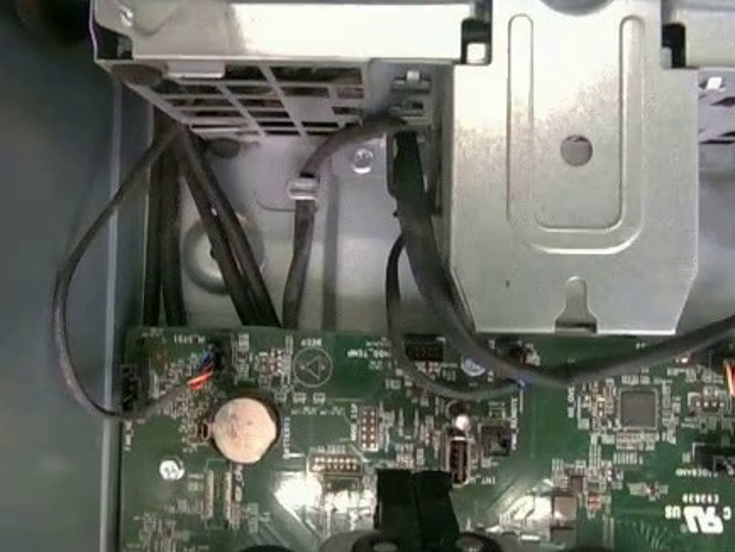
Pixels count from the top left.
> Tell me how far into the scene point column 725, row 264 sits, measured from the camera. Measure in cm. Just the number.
22.3
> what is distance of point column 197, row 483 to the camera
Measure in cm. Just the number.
21.5
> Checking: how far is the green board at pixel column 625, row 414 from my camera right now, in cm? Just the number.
21.2
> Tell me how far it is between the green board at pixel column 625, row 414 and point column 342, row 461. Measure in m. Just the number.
0.090
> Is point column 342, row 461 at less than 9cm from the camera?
no
